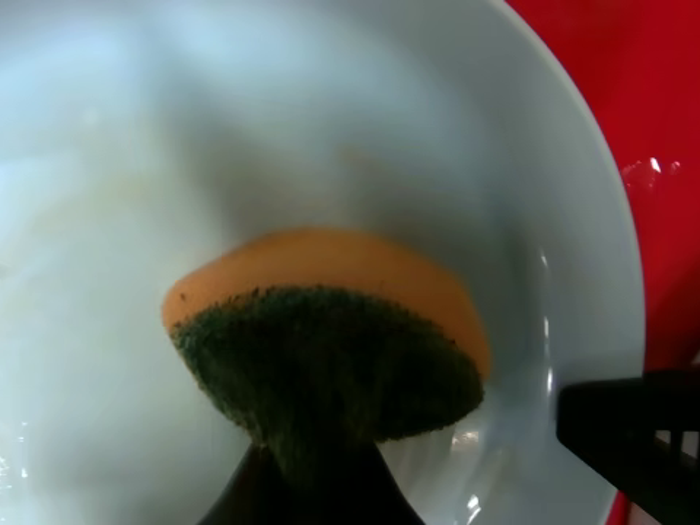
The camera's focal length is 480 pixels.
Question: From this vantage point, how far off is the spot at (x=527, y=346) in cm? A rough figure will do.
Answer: From the lens, the spot at (x=527, y=346) is about 12cm away.

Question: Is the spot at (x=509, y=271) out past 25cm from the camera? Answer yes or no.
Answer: No.

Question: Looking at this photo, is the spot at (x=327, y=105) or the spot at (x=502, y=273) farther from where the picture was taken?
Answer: As for the spot at (x=327, y=105) and the spot at (x=502, y=273), the farther away is the spot at (x=502, y=273).

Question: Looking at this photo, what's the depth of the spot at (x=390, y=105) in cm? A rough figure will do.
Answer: The image puts the spot at (x=390, y=105) at a depth of 9cm.

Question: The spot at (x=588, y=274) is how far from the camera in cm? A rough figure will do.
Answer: The distance from the camera to the spot at (x=588, y=274) comes out to 10cm.

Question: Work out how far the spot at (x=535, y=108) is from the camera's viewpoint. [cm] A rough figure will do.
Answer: From the lens, the spot at (x=535, y=108) is about 9cm away.

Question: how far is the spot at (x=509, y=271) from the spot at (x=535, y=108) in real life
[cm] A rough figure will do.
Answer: distance from the spot at (x=535, y=108) to the spot at (x=509, y=271) is roughly 4cm

